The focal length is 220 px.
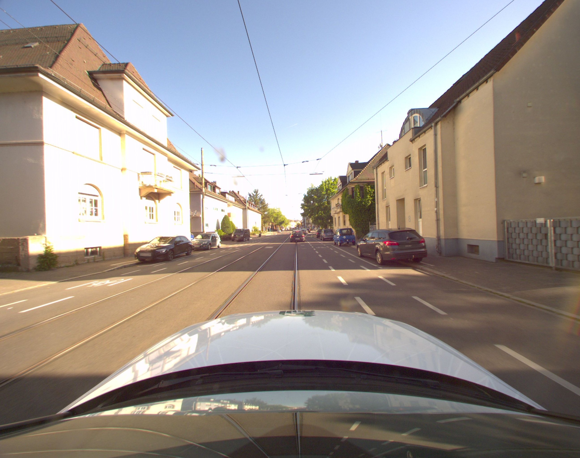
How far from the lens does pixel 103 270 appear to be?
10247 millimetres

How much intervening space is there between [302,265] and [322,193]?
36.2 meters

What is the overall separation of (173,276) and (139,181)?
11.3 meters

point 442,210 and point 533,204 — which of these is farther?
point 442,210

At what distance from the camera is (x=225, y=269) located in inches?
340

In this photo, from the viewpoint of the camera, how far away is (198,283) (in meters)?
6.54

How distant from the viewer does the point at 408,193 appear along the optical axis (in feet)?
43.6

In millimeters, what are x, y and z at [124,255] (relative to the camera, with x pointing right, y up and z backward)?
(-10999, -1750, -14106)

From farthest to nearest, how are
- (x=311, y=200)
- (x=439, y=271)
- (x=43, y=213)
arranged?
(x=311, y=200)
(x=43, y=213)
(x=439, y=271)

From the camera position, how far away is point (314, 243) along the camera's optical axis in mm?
23104

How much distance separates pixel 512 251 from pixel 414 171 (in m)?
6.34

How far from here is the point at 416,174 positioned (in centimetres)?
1237

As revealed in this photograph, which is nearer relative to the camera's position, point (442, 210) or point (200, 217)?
point (442, 210)

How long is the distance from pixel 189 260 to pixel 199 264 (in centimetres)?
264

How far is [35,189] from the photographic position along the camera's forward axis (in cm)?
990

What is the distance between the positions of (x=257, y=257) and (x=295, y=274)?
5120mm

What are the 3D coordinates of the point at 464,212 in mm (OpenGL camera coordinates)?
(7664, 662, -9760)

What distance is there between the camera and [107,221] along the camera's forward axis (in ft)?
42.9

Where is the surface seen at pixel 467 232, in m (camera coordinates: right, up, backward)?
(7.71, -0.18, -9.64)

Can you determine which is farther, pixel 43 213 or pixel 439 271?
pixel 43 213

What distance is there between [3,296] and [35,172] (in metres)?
6.61

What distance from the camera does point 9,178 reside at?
992 cm

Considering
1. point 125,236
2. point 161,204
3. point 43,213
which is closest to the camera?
point 43,213
